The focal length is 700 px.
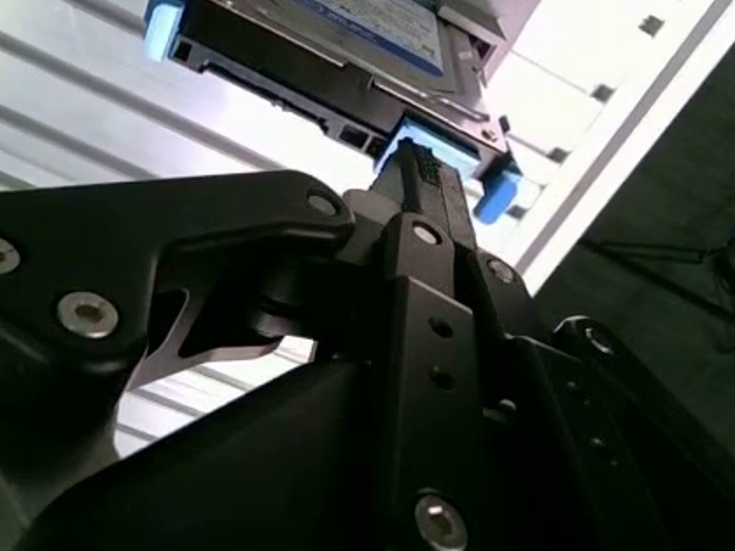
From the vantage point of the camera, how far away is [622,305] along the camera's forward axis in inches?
55.43

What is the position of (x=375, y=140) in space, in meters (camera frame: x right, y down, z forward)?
(0.002, -0.040, 0.204)

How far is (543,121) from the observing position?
0.360 metres

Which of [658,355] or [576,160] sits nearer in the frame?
[576,160]

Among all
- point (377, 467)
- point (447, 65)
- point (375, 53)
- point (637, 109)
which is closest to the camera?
point (377, 467)

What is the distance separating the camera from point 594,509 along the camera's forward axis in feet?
0.252

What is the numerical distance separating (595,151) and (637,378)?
10.92 inches

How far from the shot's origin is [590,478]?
3.19 inches

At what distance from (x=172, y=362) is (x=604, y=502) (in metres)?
0.066

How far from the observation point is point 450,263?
121 mm

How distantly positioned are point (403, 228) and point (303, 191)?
0.72 inches

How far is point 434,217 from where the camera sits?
13.7 cm

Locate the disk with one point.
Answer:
[338, 18]

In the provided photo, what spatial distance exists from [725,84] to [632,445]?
48.08 inches

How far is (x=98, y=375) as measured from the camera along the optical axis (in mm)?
74

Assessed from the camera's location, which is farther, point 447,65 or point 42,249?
point 447,65

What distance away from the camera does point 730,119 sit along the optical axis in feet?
3.839

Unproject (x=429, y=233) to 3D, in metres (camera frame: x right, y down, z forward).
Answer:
(0.011, -0.008, 0.126)
